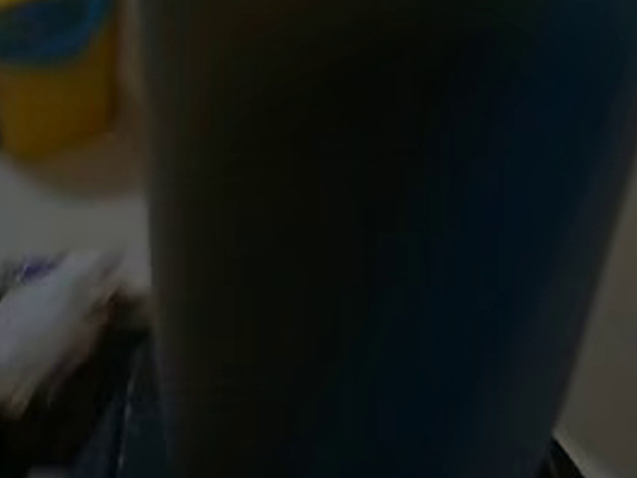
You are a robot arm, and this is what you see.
Guess how far the grey handle seen at (412,152) is from the lens. In inches, please. No need to be exact. Say it as you would aloud.
two inches
distance from camera to point (376,109)? In inches, please. No need to be exact. Say it as you would aloud.
two inches
Distance of point (493,30) from the lens? In inches, please. No need to be exact. Say it as you would aloud.
two inches
